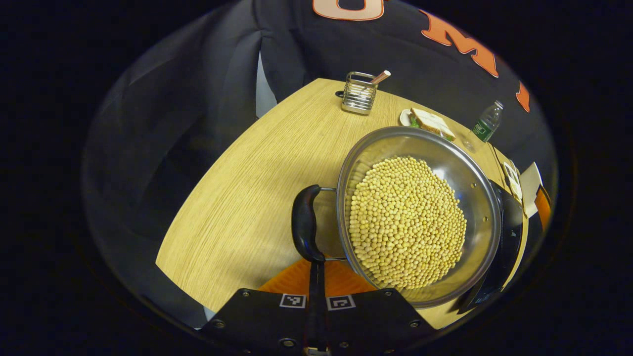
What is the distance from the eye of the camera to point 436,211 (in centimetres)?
18.0

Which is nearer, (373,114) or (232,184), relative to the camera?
(232,184)

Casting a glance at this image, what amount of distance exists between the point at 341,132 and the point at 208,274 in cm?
32.3

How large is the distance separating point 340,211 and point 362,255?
7.5 cm

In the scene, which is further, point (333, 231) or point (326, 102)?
point (326, 102)

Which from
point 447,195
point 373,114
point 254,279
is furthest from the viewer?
point 373,114

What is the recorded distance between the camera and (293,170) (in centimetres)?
21.9

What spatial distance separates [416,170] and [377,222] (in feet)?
0.40

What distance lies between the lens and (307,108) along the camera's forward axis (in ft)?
1.05

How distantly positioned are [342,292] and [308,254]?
0.04 metres

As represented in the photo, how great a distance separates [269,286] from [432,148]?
0.949 feet

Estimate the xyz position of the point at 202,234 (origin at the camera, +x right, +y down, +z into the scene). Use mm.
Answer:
(-146, 79, 153)

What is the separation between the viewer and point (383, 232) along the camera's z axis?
16.5 cm

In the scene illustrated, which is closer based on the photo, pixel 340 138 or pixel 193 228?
pixel 193 228

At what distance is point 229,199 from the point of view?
0.614 feet

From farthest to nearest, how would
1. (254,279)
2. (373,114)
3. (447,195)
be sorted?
(373,114), (447,195), (254,279)

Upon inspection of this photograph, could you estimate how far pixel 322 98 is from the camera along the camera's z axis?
0.35 meters

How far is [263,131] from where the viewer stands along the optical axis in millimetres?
269

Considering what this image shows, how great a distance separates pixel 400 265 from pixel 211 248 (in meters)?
0.23

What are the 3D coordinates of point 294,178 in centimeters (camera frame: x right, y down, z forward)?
(-2.9, -0.3, 21.2)

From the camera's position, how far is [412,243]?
155mm

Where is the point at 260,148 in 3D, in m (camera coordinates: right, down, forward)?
(-0.090, -0.060, 0.243)

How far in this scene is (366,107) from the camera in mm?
294
